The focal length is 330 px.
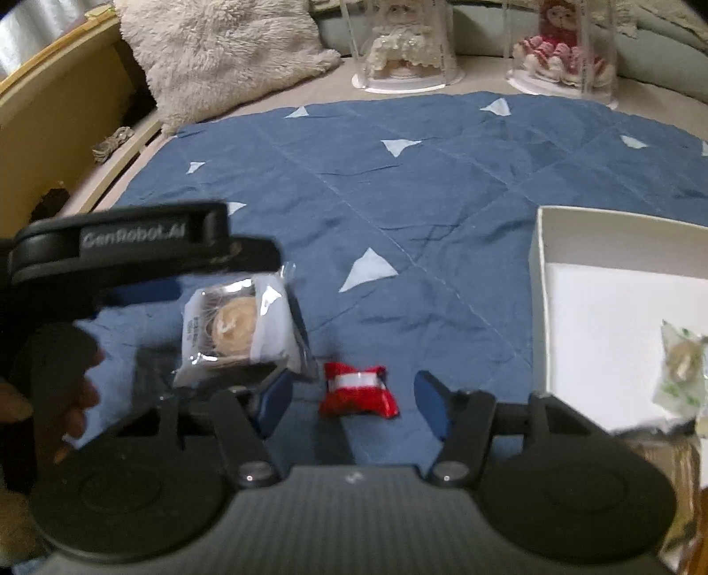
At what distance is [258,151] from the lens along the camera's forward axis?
1.161 ft

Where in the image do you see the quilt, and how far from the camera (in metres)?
[398, 199], 0.265 metres

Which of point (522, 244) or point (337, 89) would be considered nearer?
point (522, 244)

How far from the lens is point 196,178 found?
347mm

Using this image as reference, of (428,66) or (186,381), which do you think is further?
(428,66)

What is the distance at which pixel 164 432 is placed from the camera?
2.51 inches

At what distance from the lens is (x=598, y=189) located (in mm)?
215

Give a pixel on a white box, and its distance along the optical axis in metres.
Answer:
[620, 319], 0.163 metres

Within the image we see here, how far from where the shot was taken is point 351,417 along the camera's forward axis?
184mm

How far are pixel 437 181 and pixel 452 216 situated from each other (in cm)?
4.5

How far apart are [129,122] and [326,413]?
86.6 cm

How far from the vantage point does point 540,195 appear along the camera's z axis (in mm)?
226

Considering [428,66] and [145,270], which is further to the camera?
[428,66]

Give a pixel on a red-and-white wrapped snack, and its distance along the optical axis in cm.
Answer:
(359, 389), 18.0 cm

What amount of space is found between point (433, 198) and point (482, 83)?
332 millimetres

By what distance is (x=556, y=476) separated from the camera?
0.048 metres

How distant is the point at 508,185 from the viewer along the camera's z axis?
239mm

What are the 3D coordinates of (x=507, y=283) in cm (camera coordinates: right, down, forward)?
(10.1, -1.1, 20.2)

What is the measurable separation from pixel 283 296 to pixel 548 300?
0.571 ft

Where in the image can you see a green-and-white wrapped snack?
(682, 367)

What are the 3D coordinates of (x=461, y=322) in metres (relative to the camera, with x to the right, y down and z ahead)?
(0.067, 0.014, 0.197)
